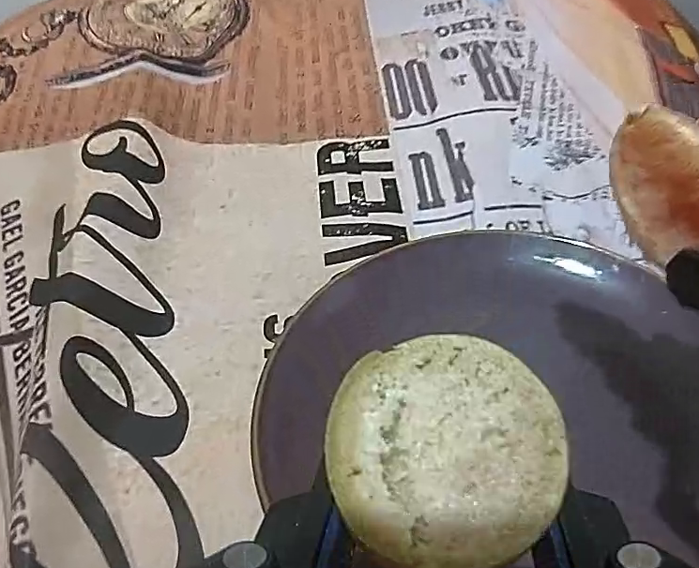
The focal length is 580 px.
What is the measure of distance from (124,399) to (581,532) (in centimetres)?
18.6

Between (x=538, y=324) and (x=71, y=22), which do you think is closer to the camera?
(x=538, y=324)

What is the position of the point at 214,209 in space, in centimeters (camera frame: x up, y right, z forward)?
(3.8, -7.0, 29.0)

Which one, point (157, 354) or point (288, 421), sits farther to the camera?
point (157, 354)

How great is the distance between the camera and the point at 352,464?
87 millimetres

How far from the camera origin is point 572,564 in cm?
7.3

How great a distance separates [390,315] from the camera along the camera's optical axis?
0.23 metres

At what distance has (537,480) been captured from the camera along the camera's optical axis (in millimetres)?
82

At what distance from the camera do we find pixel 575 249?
24.5 centimetres

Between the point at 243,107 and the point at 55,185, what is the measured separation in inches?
4.79

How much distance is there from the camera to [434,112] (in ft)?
1.09

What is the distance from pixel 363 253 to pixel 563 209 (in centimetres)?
10.5

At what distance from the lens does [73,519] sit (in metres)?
0.18

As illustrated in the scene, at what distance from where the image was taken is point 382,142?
324 mm

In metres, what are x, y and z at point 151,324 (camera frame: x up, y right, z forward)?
(-0.017, -0.087, 0.241)

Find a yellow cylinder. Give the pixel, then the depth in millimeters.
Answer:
(447, 469), 84 millimeters

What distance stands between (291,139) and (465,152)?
3.91 inches

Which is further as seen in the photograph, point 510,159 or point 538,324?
point 510,159
